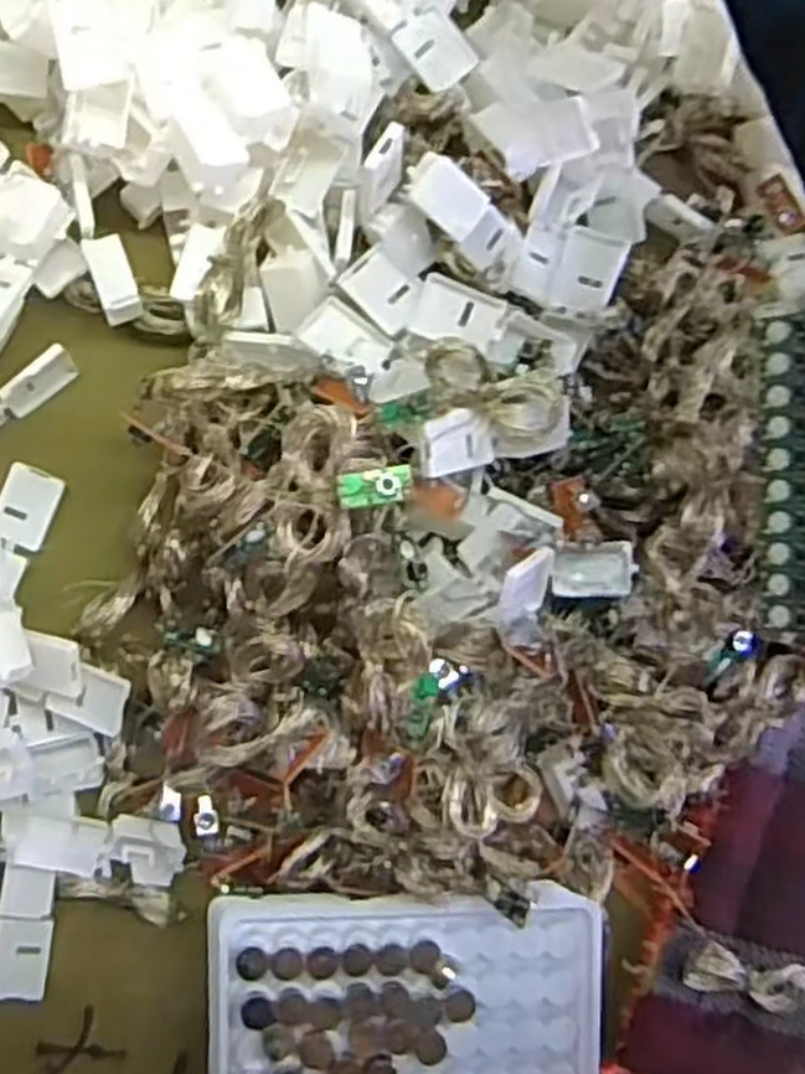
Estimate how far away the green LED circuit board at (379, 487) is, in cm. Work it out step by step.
Endpoints: (336, 494), (413, 482)
Actual span ≈ 2.2 cm
Apparent span = √((413 - 336)² + (494 - 482)²) = 78 px
Focal length ≈ 960 px
Depth = focal length × actual span / apparent span = 960 × 2.2 / 78 = 27.1 cm
